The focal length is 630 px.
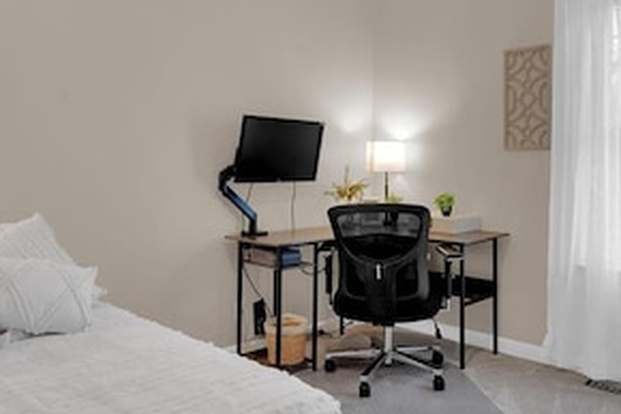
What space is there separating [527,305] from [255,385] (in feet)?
9.09

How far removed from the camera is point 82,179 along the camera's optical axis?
3496mm

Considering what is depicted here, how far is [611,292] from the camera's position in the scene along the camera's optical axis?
3559 mm

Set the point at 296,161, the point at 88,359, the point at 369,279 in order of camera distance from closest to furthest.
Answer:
the point at 88,359 → the point at 369,279 → the point at 296,161

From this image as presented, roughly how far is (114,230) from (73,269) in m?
1.01

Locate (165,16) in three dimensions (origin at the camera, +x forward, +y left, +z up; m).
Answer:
(3.76, 0.84, 1.14)

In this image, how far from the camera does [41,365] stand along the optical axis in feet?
6.90

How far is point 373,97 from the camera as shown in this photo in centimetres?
499

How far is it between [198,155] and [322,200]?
1085mm

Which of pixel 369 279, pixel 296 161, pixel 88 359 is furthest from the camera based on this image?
pixel 296 161

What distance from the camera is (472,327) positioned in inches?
174

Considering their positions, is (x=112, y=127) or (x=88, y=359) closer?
(x=88, y=359)

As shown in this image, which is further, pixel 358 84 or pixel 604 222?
pixel 358 84

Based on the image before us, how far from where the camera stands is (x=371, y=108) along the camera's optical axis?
16.4 feet

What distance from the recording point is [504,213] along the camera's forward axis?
421cm

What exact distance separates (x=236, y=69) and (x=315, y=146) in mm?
767

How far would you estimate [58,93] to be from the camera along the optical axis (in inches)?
133

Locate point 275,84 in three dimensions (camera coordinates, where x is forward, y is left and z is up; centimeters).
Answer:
(431, 23, 85)

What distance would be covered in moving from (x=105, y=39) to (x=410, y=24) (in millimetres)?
2275

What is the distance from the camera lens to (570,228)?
373 centimetres

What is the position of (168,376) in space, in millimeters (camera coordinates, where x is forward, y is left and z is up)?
(1913, 404, -485)

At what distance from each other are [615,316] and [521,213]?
0.88m

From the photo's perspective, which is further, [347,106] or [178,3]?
[347,106]
